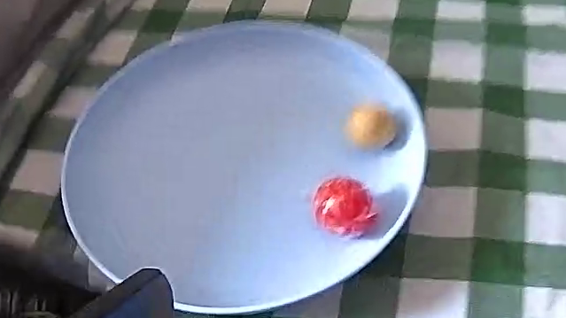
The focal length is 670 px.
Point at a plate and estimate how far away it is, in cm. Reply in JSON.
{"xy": [205, 169], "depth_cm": 35.6}
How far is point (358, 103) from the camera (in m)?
0.377
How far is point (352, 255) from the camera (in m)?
0.309
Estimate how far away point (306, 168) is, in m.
0.354
